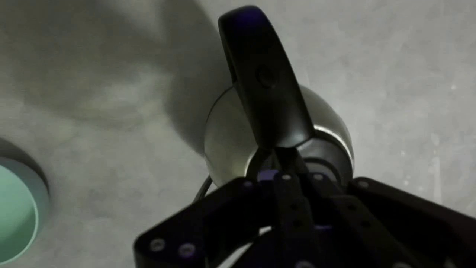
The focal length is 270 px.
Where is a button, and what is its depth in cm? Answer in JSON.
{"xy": [265, 75], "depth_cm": 17.9}
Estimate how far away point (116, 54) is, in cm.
38.8
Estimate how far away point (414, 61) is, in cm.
41.8
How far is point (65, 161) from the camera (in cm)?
41.2
